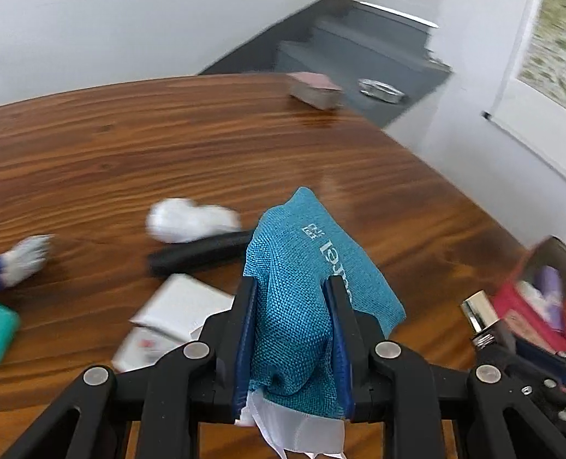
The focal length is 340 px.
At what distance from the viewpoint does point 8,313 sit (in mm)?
201

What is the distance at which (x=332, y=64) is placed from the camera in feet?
5.261

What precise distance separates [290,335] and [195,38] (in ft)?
6.228

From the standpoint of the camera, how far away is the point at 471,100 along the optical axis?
122.3 cm

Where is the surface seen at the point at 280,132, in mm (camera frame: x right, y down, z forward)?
(-5, -157, 526)

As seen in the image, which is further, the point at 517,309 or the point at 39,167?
the point at 39,167

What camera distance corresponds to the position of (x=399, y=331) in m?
0.281

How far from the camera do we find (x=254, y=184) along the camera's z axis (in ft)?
1.342

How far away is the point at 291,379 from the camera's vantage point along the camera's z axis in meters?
0.100

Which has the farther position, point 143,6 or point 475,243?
point 143,6

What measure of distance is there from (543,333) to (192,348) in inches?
12.16

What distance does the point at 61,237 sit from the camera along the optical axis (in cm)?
29.0

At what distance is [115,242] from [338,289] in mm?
266

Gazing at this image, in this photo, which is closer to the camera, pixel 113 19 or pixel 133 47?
pixel 113 19

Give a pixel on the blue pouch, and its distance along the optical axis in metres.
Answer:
(315, 273), 0.119 metres

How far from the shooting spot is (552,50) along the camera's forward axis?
797 millimetres

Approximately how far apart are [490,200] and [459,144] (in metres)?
0.295

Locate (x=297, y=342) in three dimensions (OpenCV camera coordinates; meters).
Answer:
(0.004, 0.035, 0.100)
